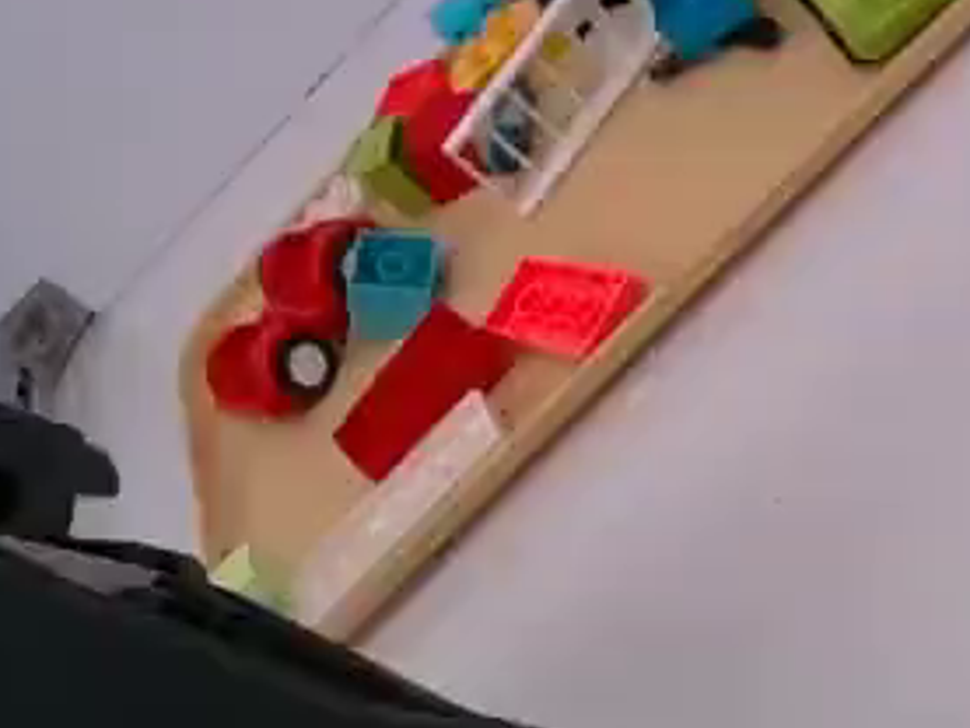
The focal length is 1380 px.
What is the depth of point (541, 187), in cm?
53.4
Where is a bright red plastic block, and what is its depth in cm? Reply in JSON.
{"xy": [562, 309], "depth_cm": 46.4}
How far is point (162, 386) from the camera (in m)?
0.689
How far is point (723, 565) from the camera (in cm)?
37.9
